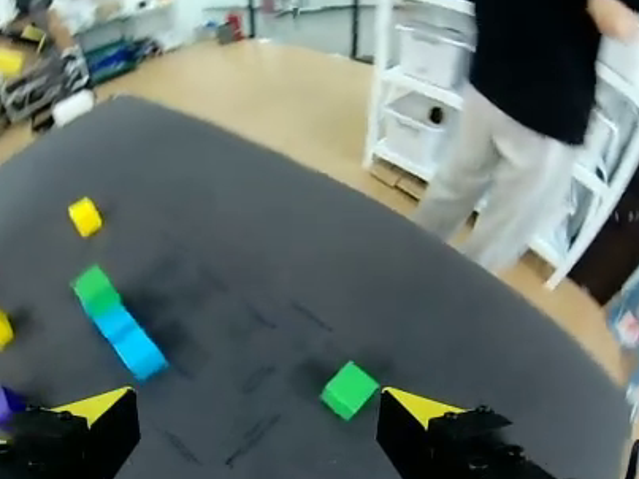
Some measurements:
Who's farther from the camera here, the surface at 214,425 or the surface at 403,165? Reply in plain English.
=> The surface at 403,165, it's more distant.
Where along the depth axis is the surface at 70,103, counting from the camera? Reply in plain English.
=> Around 1616mm.
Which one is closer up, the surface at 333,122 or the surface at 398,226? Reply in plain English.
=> It looks like the surface at 398,226 is nearer.
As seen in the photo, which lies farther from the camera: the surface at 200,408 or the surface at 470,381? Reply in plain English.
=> The surface at 470,381 is the more distant one.
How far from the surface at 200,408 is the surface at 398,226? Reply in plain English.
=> That's roughly 291mm.
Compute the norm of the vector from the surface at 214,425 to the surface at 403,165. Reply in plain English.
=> Straight line: 1503mm.
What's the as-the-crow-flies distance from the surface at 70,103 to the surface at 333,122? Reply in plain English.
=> Close to 1732mm.
